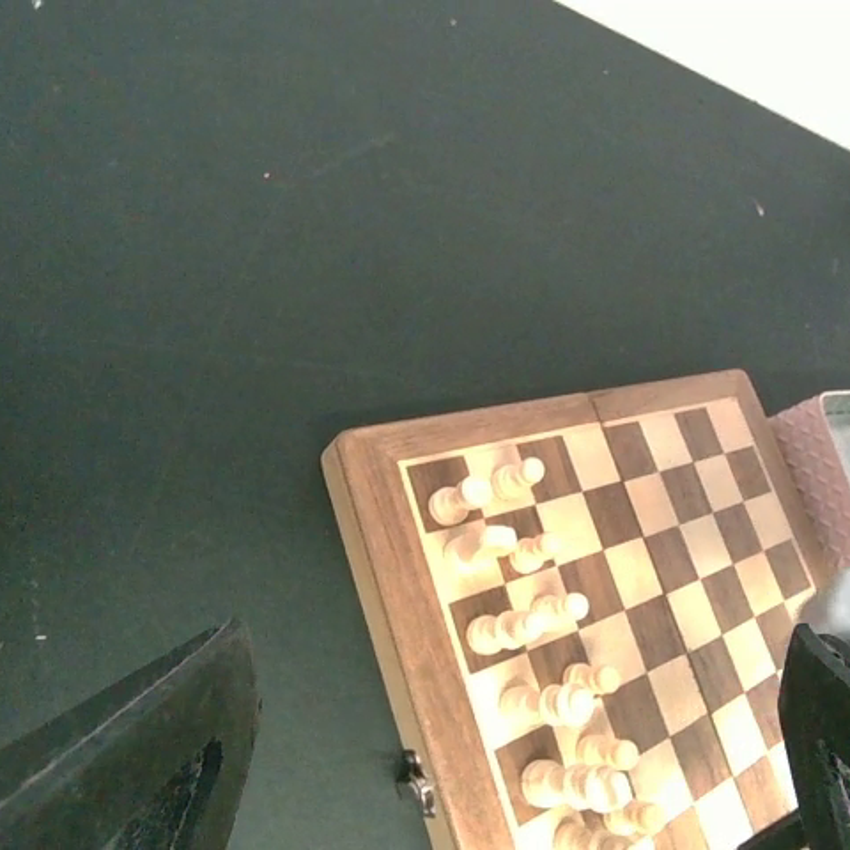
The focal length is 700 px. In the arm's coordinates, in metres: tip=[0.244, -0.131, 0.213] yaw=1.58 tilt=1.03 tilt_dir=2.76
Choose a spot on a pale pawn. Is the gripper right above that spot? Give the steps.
Pale pawn: pixel (450, 503)
Going straight down, the gripper lands at: (225, 734)
Error right in the image ≈ 0.067 m
Error up in the image ≈ 0.091 m
Image right, in the arm's axes = (cos(yaw), sin(yaw)) = (cos(1.58), sin(1.58)) = (-0.009, 1.000)
Image up, in the arm's axes = (-sin(yaw), cos(yaw)) = (-1.000, -0.009)
Move = error right × image right + error up × image up = 0.067 × (-0.009, 1.000) + 0.091 × (-1.000, -0.009) = (-0.092, 0.066) m
New position = tip + move = (0.244, -0.131) + (-0.092, 0.066) = (0.152, -0.065) m
Length of the move = √((-0.092)² + 0.066²) = 0.113 m
Lined up (within 0.02 m)? 0.113 ≥ 0.02, so no
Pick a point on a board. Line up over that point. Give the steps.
Board: pixel (666, 494)
Going straight down, the gripper lands at: (225, 734)
Error right in the image ≈ 0.200 m
Error up in the image ≈ 0.126 m
Image right, in the arm's axes = (cos(yaw), sin(yaw)) = (cos(1.58), sin(1.58)) = (-0.009, 1.000)
Image up, in the arm's axes = (-sin(yaw), cos(yaw)) = (-1.000, -0.009)
Move = error right × image right + error up × image up = 0.200 × (-0.009, 1.000) + 0.126 × (-1.000, -0.009) = (-0.128, 0.199) m
New position = tip + move = (0.244, -0.131) + (-0.128, 0.199) = (0.116, 0.068) m
Length of the move = √((-0.128)² + 0.199²) = 0.237 m
Lined up before the move (within 0.02 m)? 0.237 ≥ 0.02, so no
